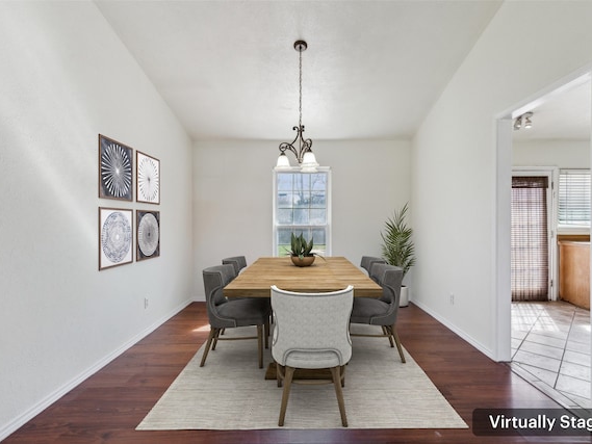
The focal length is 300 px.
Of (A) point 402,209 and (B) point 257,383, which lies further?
(A) point 402,209

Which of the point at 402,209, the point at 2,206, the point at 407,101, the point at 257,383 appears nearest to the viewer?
the point at 2,206

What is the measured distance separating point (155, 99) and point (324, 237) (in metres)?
3.03

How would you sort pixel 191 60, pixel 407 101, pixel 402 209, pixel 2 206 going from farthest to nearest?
pixel 402 209, pixel 407 101, pixel 191 60, pixel 2 206

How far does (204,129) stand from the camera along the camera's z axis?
15.0 ft

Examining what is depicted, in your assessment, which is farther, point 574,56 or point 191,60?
point 191,60

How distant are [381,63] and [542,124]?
2.64 metres

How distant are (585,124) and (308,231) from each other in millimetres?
4149

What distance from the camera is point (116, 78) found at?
9.61ft

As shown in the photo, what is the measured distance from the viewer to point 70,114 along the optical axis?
2.38 m

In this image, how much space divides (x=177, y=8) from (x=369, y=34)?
1.78 metres

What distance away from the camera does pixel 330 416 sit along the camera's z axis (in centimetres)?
194

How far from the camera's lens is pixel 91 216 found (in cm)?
258

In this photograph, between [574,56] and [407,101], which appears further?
[407,101]

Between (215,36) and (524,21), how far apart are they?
2.67 m

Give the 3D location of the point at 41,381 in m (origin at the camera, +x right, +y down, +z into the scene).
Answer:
(-1.71, 1.07, 2.08)

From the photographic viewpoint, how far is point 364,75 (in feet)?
11.4

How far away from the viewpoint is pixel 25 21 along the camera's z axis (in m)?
2.00

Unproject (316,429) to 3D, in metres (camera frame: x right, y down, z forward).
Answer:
(0.13, 1.25, 1.82)

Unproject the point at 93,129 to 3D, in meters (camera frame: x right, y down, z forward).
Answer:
(-1.72, -0.79, 2.62)

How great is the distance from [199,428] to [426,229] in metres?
3.64

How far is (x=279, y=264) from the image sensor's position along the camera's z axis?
10.2ft

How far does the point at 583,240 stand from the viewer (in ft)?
15.3
